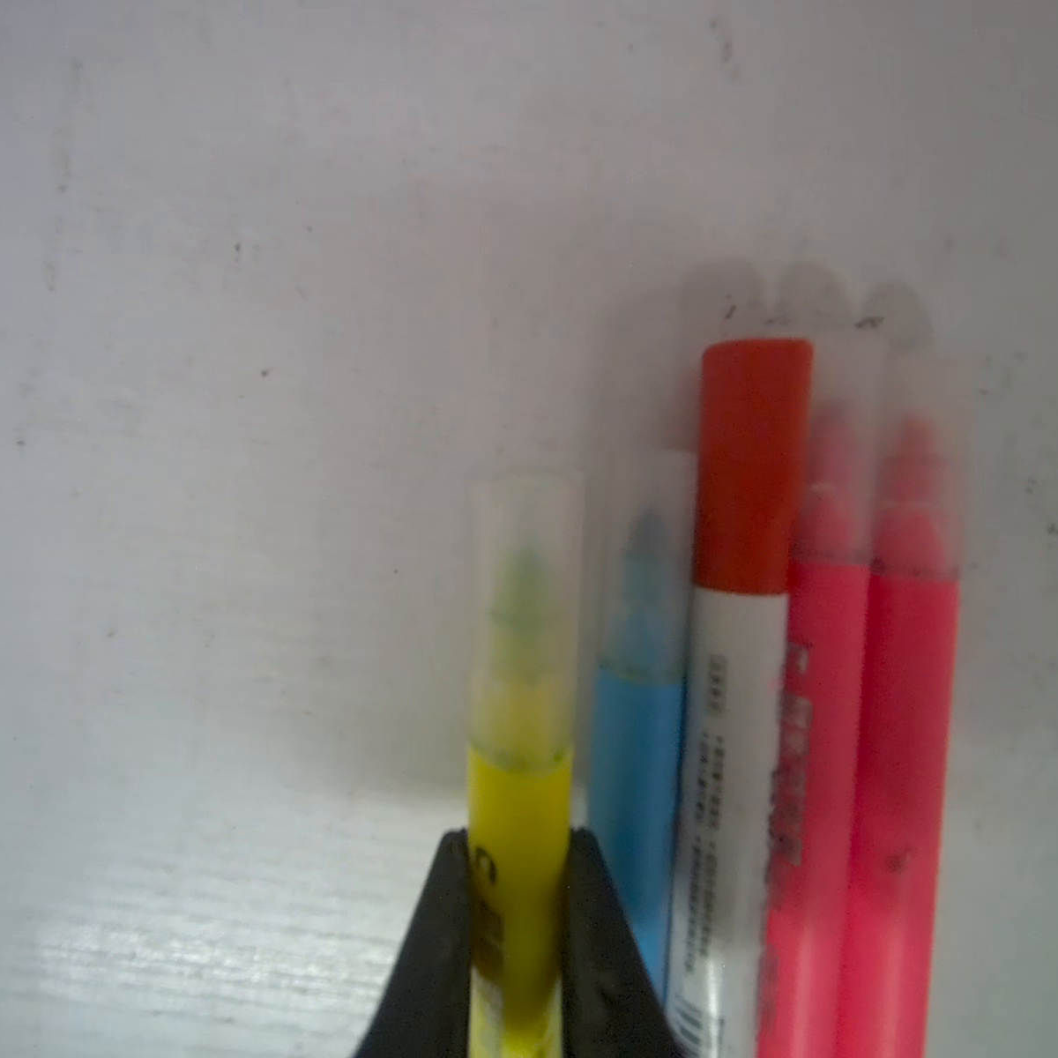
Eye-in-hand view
Query: Estimate how far from the lens the red cap at pixel column 758, row 368 is. In cm, please. Reply in plain English.
Result: The red cap at pixel column 758, row 368 appears at a camera distance of 9.4 cm.
Query: How much jaw opening does the red cap at pixel column 758, row 368 require (cm)? Reply in plain English.
Result: Width-wise, the red cap at pixel column 758, row 368 comes in at 1.6 cm.
Query: Give me the depth of the pink pen at pixel column 905, row 677. In cm, please. Reply in plain English.
Result: Measured from the camera, the pink pen at pixel column 905, row 677 is 10.1 cm away.
Query: Estimate the camera's range to the yellow pen at pixel column 517, row 997. In cm, please. Reply in plain English.
Result: In camera coordinates, the yellow pen at pixel column 517, row 997 has a depth of 8.0 cm.
